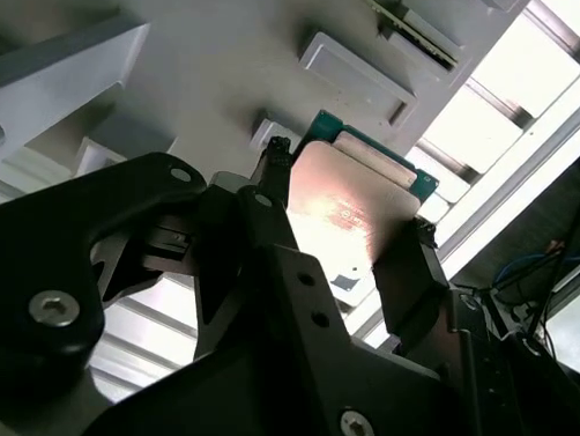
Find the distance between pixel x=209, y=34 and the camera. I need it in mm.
Around 221 millimetres.
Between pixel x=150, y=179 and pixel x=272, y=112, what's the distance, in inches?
It comes to 5.7 inches.
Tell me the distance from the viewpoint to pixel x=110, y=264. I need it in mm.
93 millimetres or so.
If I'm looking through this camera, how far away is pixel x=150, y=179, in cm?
It's 10.2 centimetres away.
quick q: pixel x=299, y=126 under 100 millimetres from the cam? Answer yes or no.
No.
